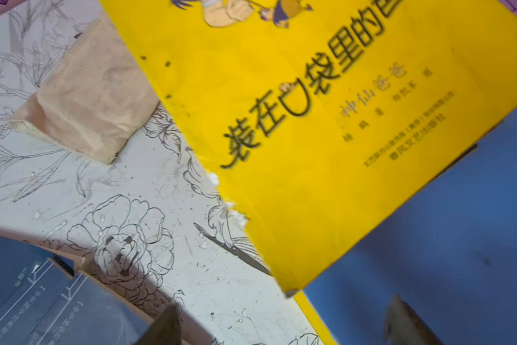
(1) Where does the yellow book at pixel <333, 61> sit laterally compared with the fingertips?
Solution: 0.024 m right
(2) Would the gripper still be short of the yellow book after advancing 0.04 m in the direction it points? Yes or no?
Solution: yes
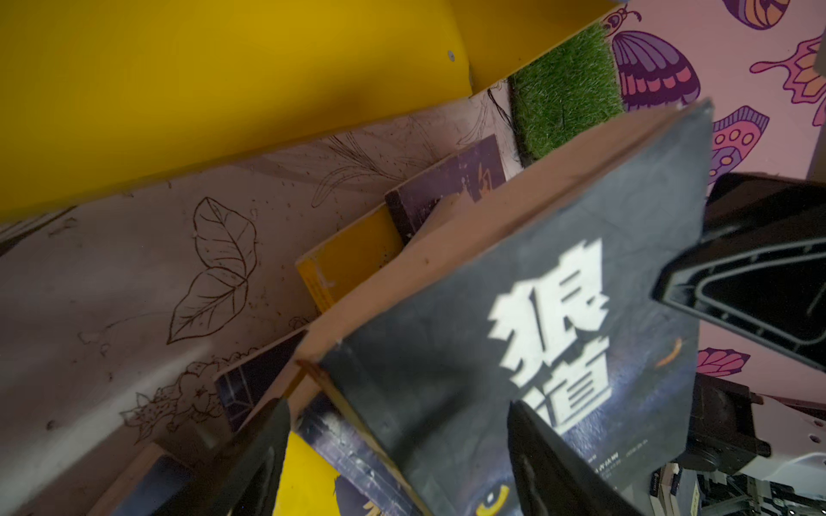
(3) Where does the dark book at pixel <471, 170> sit laterally compared with the fingertips?
Solution: 0.061 m right
(4) Would the gripper still be short of the dark book at pixel <471, 170> after advancing 0.2 m in the direction it points? Yes or no?
Solution: no
